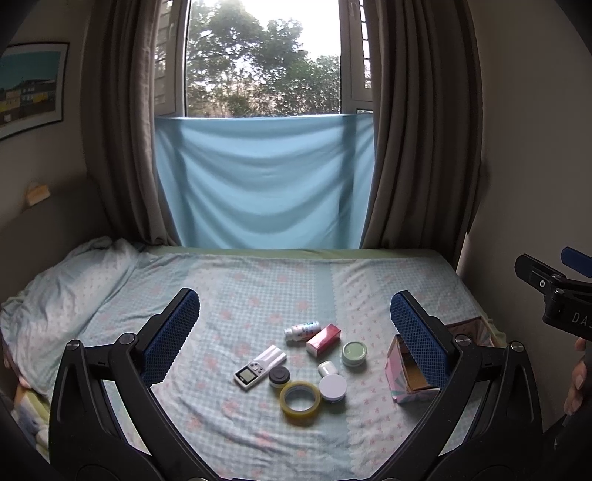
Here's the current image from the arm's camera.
Question: What's the z-distance of the spot at (301, 120) from the camera?
(A) 21.9 inches
(B) 78.1 inches
(C) 41.3 inches
(D) 147.6 inches
Answer: C

Question: i need the depth for the spot at (446, 248)
(A) 65.5 inches
(B) 105.5 inches
(C) 40.7 inches
(D) 25.3 inches
Answer: C

Question: What's the camera's distance to the spot at (210, 67)?
(A) 37.7 inches
(B) 77.7 inches
Answer: A

Question: Looking at this photo, would you say the spot at (487, 210) is nearer to the camera than the spot at (222, 342)?
(A) Yes
(B) No
Answer: B

Question: Measure the spot at (487, 210) to the spot at (446, 248), straight line.
(A) 7.6 inches
(B) 12.6 inches
Answer: B

Question: Give me the range from the camera to the spot at (404, 210).
(A) 39.5 inches
(B) 75.4 inches
Answer: A

Question: please estimate depth for the spot at (164, 54)
(A) 80.8 inches
(B) 34.0 inches
(C) 52.4 inches
Answer: B

